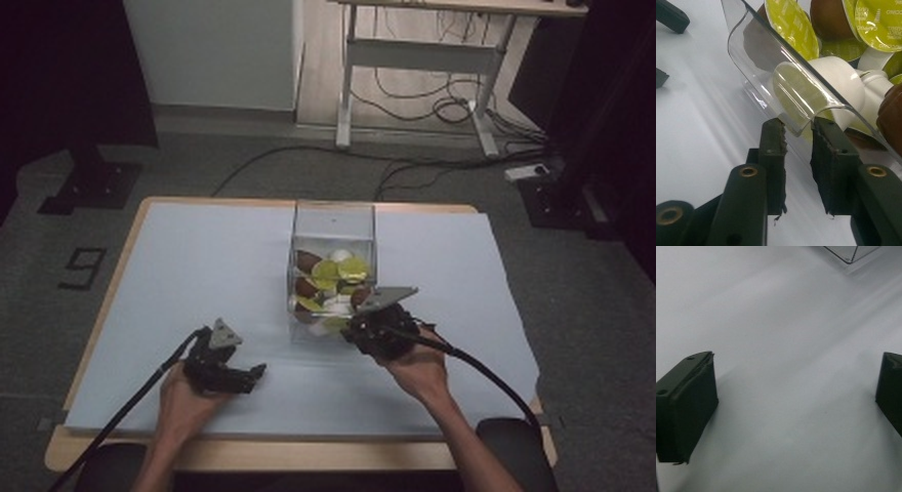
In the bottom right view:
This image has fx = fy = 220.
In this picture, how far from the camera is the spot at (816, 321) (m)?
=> About 0.125 m
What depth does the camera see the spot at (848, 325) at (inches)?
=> About 4.9 in
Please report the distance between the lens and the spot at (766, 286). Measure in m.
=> About 0.136 m
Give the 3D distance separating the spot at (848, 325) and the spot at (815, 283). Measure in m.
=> About 0.035 m
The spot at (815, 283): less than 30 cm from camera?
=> Yes
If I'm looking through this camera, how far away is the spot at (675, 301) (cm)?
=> About 13.1 cm
